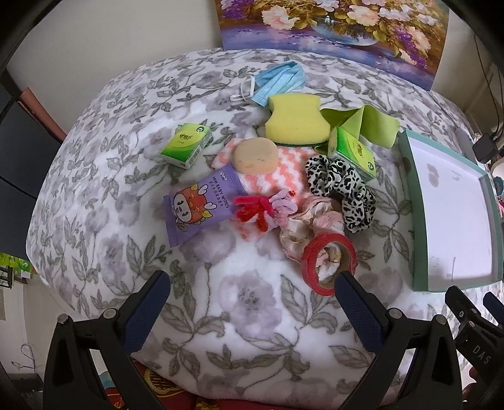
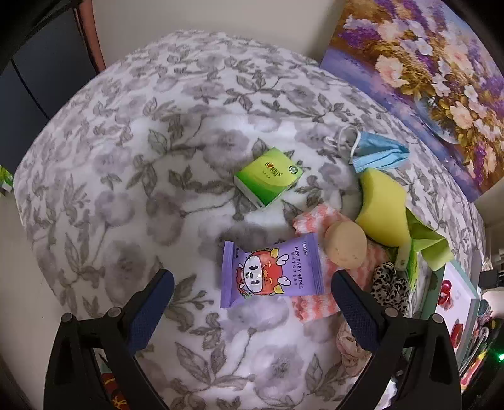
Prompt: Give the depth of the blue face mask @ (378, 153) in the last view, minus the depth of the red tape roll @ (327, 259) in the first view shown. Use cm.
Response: 2.8 centimeters

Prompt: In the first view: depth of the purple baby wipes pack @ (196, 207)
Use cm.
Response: approx. 19.5 centimeters

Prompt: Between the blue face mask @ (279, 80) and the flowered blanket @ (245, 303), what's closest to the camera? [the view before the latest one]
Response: the flowered blanket

